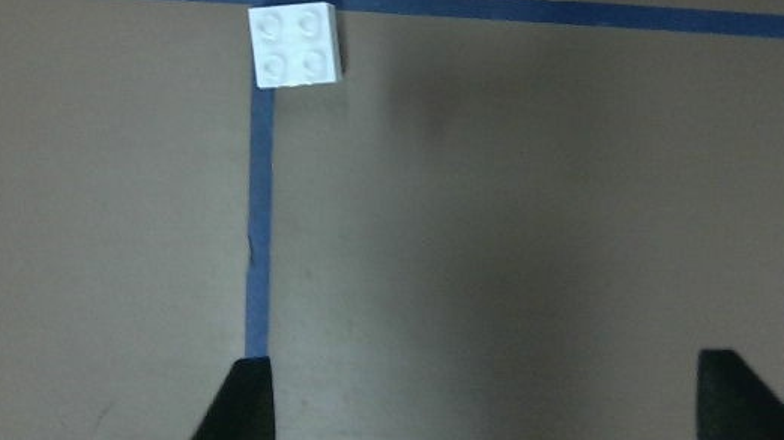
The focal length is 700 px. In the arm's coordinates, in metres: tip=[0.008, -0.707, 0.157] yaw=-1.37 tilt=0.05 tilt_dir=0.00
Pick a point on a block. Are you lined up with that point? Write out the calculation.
Block: pixel (293, 36)
Spot straight below the gripper: (453, 226)
Offset right in the image ~ -0.064 m
Offset up in the image ~ 0.083 m
Image right, in the arm's axes = (cos(yaw), sin(yaw)) = (cos(-1.37), sin(-1.37)) = (0.199, -0.980)
Image up, in the arm's axes = (-sin(yaw), cos(yaw)) = (0.980, 0.199)
Move = offset right * image right + offset up * image up = -0.064 * (0.199, -0.980) + 0.083 * (0.980, 0.199) = (0.069, 0.079) m
Target = tip + move = (0.008, -0.707) + (0.069, 0.079) = (0.077, -0.628) m
Length of the move = sqrt(0.069**2 + 0.079**2) = 0.105 m
Lined up (within 0.02 m)? 0.105 >= 0.02, so no
